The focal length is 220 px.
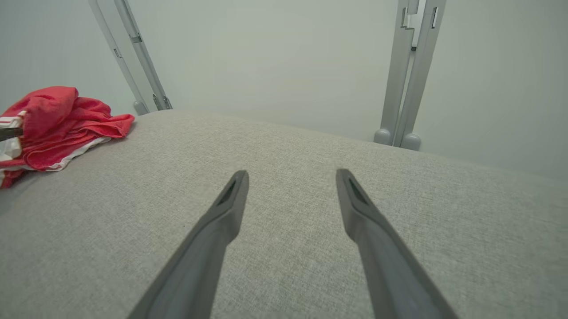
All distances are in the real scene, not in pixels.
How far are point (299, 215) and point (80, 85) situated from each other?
1014 millimetres

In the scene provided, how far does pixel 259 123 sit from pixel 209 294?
12.75 inches

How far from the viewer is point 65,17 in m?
0.693

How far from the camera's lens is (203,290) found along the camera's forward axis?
0.062 metres

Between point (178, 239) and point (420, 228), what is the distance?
198 millimetres

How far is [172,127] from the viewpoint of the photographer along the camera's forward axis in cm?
39.6

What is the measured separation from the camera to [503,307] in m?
0.121

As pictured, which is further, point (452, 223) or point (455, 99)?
point (455, 99)

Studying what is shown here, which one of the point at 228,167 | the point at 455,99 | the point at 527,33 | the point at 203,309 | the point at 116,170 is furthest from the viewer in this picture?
the point at 455,99

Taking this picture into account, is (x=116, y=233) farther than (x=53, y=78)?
No

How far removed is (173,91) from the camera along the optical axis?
968 mm

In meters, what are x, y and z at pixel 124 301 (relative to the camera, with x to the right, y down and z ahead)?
(-0.111, 0.099, 0.148)

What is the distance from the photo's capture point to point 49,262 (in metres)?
0.183

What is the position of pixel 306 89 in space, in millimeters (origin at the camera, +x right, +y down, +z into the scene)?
(61, -193, 612)

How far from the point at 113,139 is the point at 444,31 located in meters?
0.629

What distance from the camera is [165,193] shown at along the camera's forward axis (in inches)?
9.28

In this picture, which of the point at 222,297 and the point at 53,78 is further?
the point at 53,78

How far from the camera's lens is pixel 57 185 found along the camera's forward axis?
0.927 feet

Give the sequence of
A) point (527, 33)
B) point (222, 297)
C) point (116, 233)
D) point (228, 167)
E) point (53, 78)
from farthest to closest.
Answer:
point (53, 78)
point (527, 33)
point (228, 167)
point (116, 233)
point (222, 297)

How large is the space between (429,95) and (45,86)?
1141 mm

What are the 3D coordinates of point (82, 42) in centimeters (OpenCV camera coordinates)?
(-72.2, -41.8, 75.0)

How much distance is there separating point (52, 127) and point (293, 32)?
518 mm

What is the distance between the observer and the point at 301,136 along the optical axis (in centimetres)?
32.2
